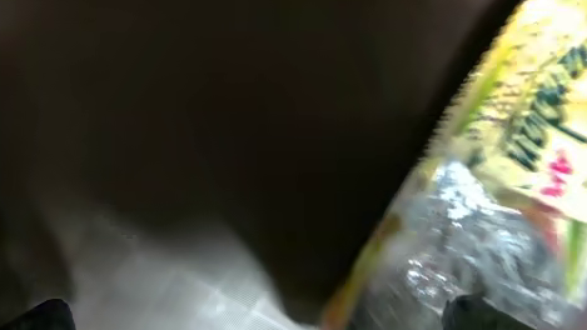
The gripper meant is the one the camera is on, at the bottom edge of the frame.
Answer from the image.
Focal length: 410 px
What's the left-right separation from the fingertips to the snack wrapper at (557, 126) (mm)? 73 mm to the right
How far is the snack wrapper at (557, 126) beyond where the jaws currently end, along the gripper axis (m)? 0.022 m
